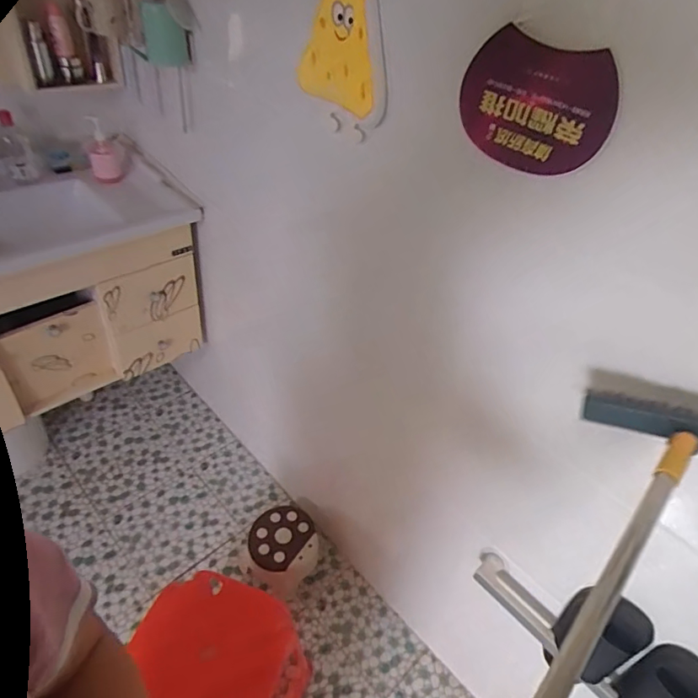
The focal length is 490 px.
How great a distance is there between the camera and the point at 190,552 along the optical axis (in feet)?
4.927

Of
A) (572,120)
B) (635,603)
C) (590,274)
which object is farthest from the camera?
(590,274)

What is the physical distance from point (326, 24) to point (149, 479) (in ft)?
4.809

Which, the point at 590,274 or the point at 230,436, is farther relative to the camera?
the point at 230,436

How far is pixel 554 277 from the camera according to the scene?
1158 millimetres

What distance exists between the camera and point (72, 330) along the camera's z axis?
4.199 ft

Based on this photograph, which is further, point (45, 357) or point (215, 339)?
point (215, 339)

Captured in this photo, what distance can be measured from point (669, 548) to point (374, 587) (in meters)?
0.917

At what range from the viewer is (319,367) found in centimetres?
168.1

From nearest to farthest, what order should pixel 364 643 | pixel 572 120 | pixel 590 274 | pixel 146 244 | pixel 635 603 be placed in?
pixel 572 120 < pixel 635 603 < pixel 590 274 < pixel 146 244 < pixel 364 643

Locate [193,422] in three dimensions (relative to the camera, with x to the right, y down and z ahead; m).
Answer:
(-0.583, 0.277, 1.853)

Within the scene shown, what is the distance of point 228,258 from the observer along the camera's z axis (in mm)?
1552

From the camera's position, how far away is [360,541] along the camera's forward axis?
1.544 m

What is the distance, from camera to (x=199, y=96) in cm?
111.2

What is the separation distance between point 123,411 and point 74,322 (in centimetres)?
67.5

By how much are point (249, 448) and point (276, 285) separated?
623 mm

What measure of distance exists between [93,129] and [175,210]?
316 mm

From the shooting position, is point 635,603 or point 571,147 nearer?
point 571,147

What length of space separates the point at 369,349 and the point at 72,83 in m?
1.087

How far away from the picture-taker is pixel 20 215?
1258mm

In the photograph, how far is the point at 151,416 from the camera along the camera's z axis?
1.866m

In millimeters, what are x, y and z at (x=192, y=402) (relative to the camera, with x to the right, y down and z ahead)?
(-605, 207, 1910)

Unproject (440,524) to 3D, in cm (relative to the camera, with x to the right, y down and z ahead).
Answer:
(26.7, 51.3, 144.3)
